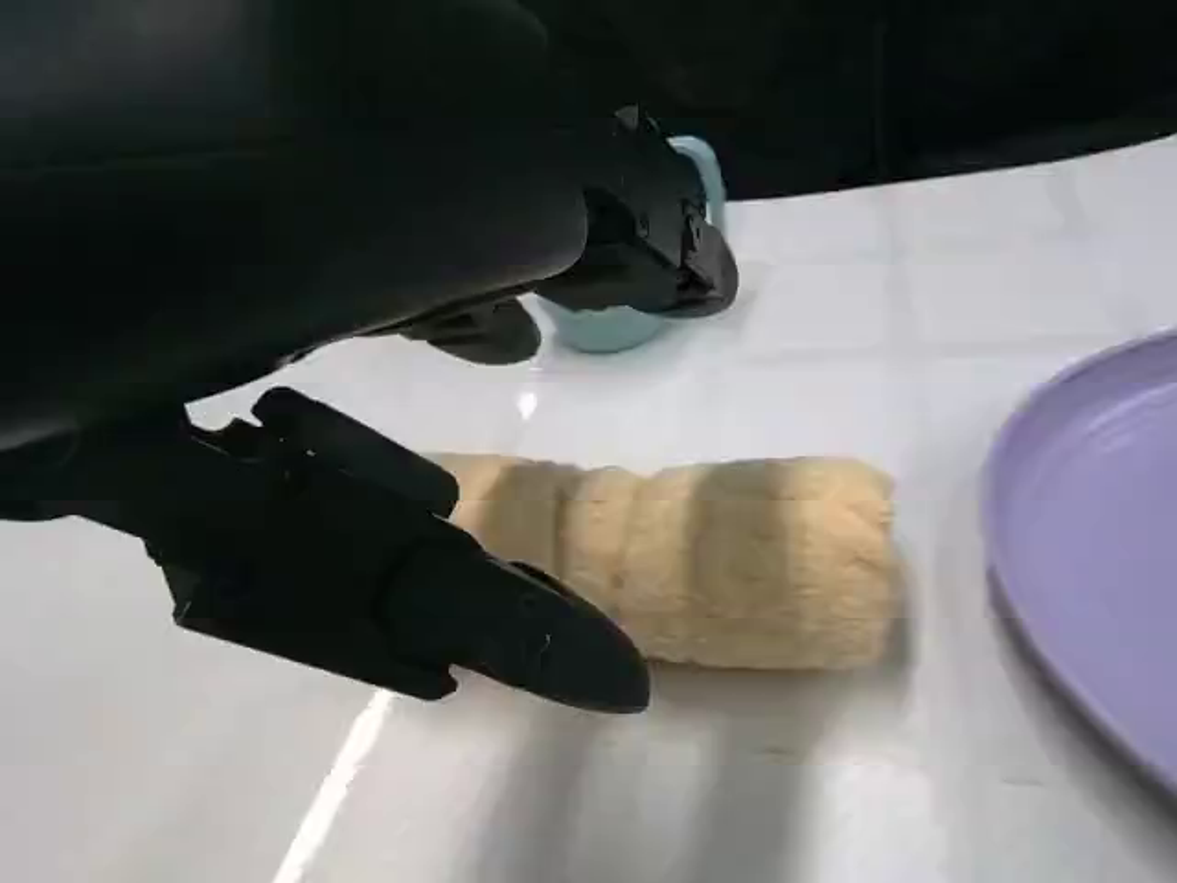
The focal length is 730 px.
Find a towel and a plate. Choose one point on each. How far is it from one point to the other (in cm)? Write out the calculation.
Towel: pixel (718, 561), depth ≈ 19.5 cm
Plate: pixel (1104, 534), depth ≈ 21.6 cm
Difference across the image ≈ 12.0 cm
Depth difference = 21.6 - 19.5 = 2.1 cm
Straight-line distance = sqrt(difference across the image^2 + depth difference^2) = sqrt(12.0^2 + 2.1^2) = 12.2 cm
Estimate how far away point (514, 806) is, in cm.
20.9
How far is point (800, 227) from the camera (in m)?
0.435
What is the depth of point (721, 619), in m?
0.195
